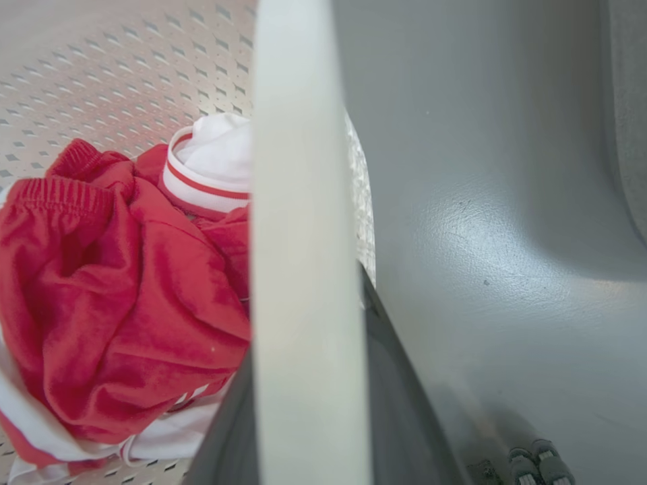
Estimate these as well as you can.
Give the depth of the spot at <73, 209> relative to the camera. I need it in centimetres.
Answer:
14.6
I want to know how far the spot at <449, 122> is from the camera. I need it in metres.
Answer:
0.311
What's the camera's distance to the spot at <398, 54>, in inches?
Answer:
12.2
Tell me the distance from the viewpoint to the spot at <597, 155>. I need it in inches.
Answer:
10.8
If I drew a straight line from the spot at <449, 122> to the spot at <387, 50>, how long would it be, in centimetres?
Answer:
8.9
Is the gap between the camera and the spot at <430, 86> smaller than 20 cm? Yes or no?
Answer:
No.
